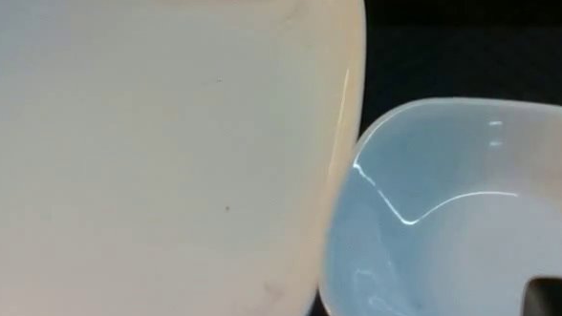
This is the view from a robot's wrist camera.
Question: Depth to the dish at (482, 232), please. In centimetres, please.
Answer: 35.0

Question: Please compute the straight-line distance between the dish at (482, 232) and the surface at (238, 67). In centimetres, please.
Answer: 14.8

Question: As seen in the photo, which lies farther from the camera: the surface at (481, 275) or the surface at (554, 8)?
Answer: surface at (554, 8)

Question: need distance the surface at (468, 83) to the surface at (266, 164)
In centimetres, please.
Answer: 10.4

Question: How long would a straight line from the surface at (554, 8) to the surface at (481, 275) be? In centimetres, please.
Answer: 16.1

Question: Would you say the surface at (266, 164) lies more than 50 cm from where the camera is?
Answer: no

